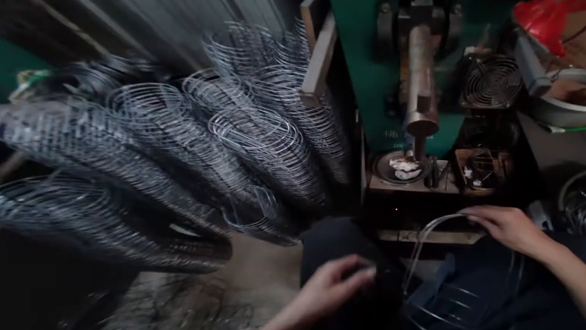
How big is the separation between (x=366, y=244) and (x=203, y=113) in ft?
1.985

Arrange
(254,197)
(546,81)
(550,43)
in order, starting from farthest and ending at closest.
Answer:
(254,197), (550,43), (546,81)

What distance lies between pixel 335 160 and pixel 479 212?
2.138 ft

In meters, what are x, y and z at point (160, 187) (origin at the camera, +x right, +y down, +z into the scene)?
(-0.366, 0.096, 0.961)

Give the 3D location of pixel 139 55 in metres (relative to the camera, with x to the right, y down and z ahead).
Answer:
(-0.658, -0.686, 1.584)

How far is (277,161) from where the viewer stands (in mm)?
695

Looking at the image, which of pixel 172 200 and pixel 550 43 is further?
pixel 172 200

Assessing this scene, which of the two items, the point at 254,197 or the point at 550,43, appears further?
the point at 254,197

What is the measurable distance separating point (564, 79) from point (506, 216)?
31.84 inches

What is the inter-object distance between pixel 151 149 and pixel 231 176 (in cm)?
22.0

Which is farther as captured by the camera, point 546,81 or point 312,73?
point 312,73

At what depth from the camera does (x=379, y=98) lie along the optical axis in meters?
0.652

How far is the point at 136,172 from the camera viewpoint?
86.7 centimetres

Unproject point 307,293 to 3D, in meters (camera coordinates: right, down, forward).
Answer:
(0.017, 0.216, 0.316)

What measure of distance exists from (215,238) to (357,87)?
105.1cm

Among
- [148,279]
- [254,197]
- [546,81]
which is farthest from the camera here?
[148,279]

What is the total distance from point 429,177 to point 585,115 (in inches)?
24.73

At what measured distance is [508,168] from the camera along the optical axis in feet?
2.107

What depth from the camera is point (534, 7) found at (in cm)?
35.5

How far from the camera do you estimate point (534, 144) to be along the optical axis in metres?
0.571

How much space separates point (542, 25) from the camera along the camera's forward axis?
0.355m

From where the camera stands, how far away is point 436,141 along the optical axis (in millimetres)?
798

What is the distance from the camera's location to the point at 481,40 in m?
0.407
